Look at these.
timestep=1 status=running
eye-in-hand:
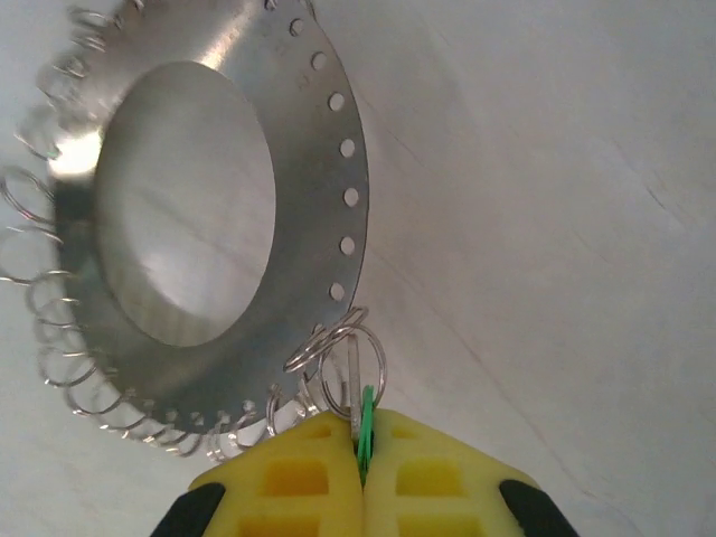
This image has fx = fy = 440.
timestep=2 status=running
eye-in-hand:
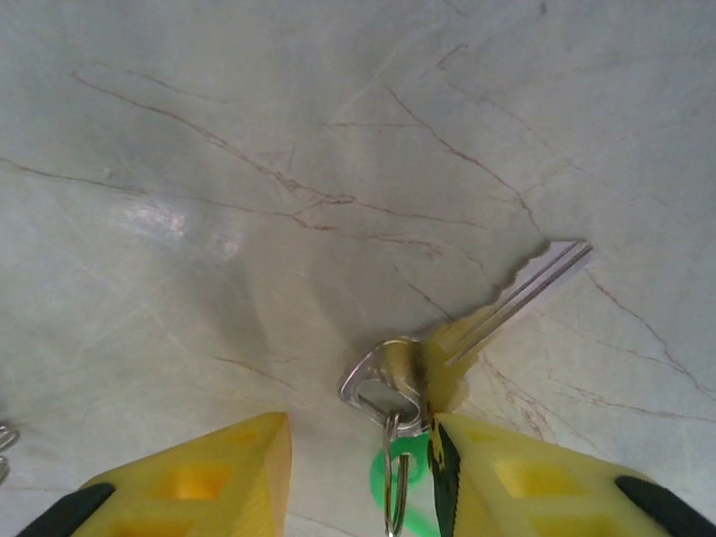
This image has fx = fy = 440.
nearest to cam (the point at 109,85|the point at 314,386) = the point at 109,85
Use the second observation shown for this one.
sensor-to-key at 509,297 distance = 3.2 inches
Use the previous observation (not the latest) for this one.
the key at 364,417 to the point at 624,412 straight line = 4.6 inches
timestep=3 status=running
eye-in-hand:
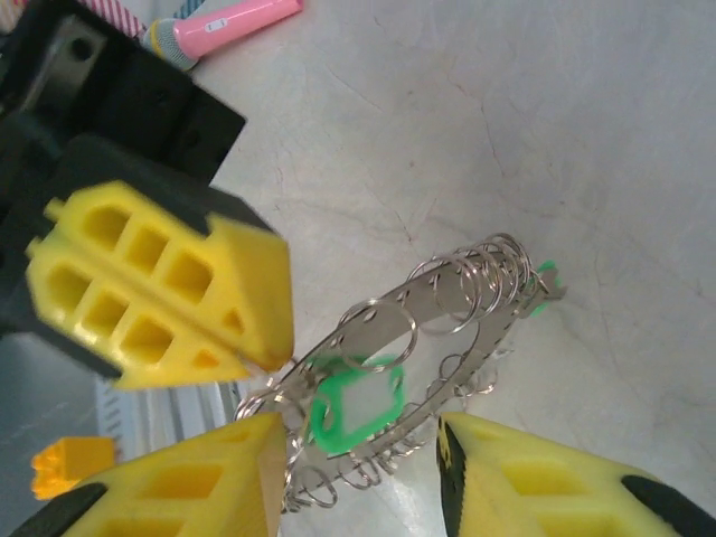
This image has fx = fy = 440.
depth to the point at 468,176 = 10.7 inches
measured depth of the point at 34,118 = 4.5 inches
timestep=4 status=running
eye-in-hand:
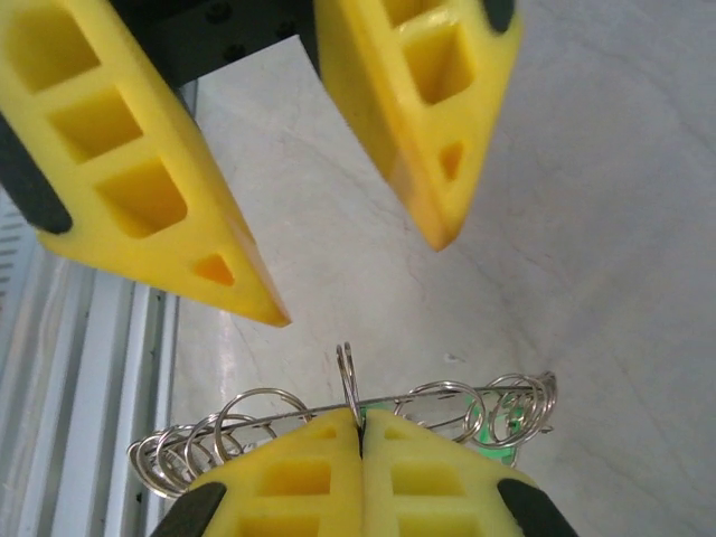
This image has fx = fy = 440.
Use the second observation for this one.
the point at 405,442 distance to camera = 3.7 inches
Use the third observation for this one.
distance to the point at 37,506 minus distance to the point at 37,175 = 10.0 inches
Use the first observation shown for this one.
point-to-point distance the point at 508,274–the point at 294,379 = 3.3 inches
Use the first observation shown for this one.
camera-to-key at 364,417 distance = 3.1 inches
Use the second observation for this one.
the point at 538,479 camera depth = 2.8 inches
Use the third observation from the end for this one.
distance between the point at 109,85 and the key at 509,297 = 3.0 inches
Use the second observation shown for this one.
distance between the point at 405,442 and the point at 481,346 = 1.1 inches
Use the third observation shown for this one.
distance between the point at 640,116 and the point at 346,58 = 8.8 inches
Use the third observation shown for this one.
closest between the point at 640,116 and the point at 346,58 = the point at 640,116
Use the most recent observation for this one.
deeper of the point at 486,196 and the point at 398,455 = the point at 486,196
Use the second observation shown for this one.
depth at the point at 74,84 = 2.8 inches
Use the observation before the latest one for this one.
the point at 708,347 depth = 7.5 inches
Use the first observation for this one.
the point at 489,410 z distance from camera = 6.0 inches
